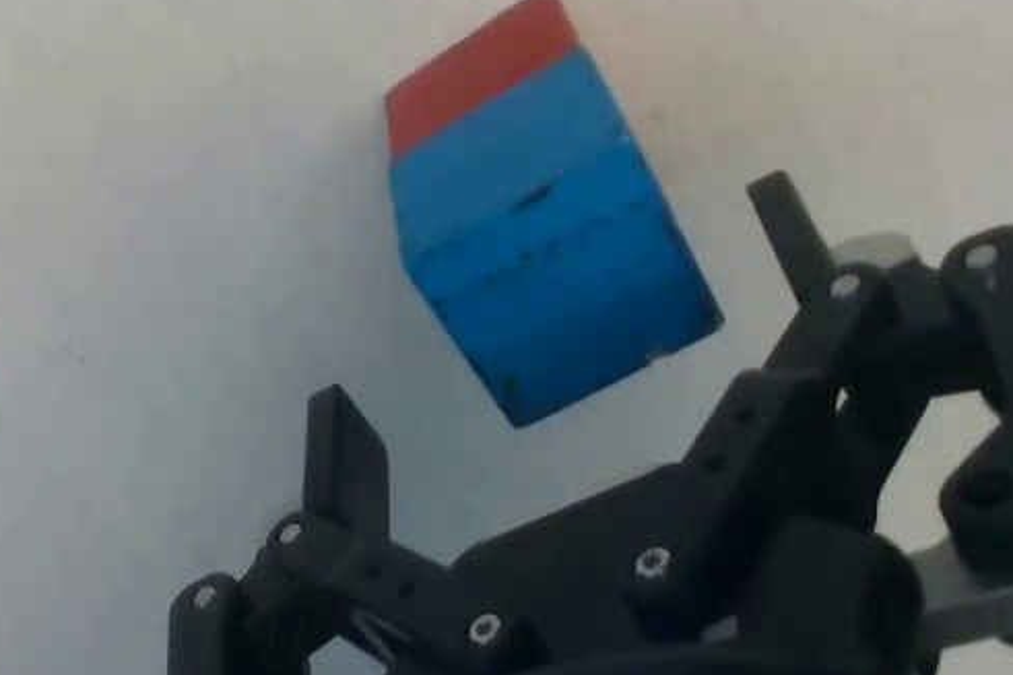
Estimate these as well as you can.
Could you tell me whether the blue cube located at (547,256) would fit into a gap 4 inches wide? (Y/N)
Y
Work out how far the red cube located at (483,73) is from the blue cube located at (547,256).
about 2.8 inches
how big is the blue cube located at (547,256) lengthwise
about 2.8 inches
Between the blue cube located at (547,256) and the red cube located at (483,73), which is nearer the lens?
the blue cube
